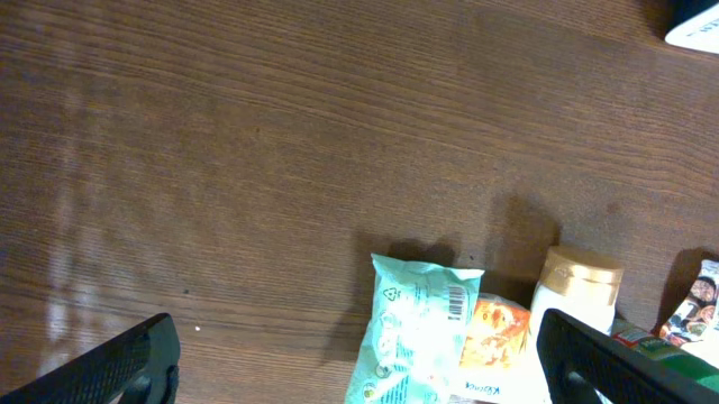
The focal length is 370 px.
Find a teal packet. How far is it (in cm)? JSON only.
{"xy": [425, 292], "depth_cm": 24.7}
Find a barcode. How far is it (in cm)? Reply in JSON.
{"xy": [455, 291], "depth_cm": 25.3}
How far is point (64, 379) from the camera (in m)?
0.061
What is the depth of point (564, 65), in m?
0.278
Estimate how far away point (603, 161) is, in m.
0.290
